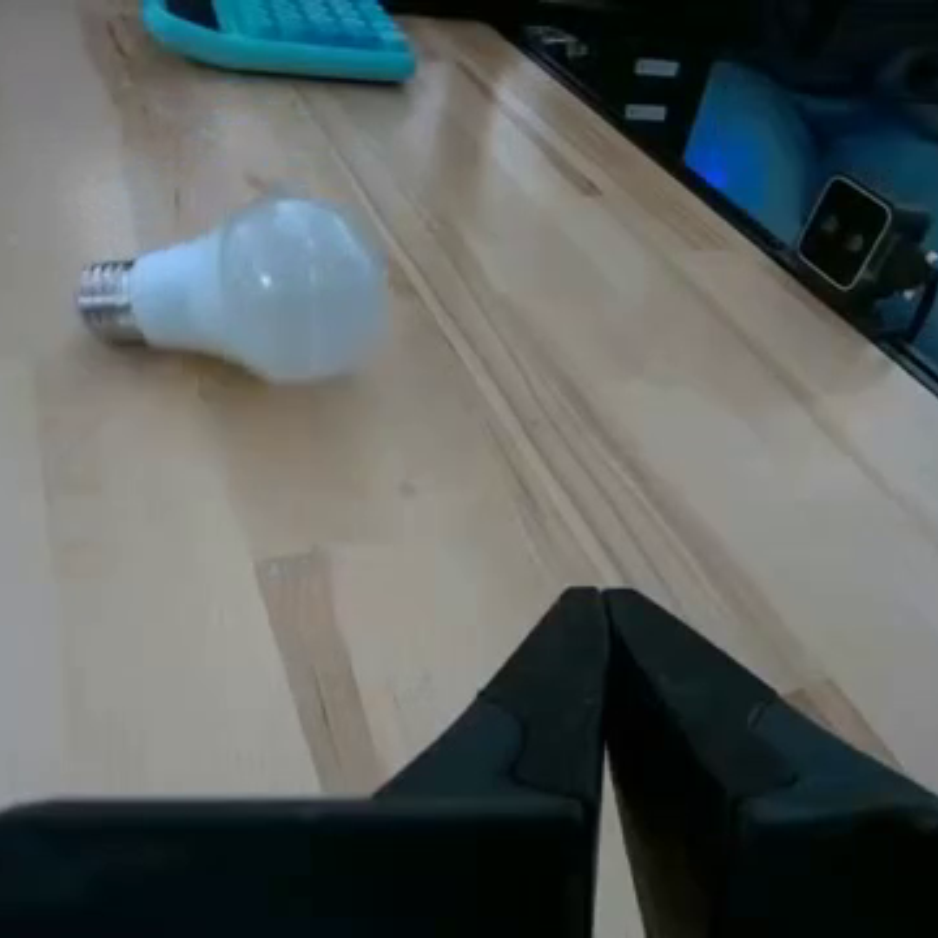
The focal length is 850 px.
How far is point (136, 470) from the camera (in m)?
0.24
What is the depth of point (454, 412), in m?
0.29
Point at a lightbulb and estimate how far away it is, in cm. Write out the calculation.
Pixel: (261, 295)
Edges: (148, 254), (383, 312)
Span in pixels = √((383 − 148)² + (312 − 254)²) = 242 px
Actual span ≈ 7.6 cm
Depth = focal length × actual span ÷ span in pixels = 850 × 7.6 ÷ 242 = 26.7 cm
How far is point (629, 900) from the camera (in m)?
0.18
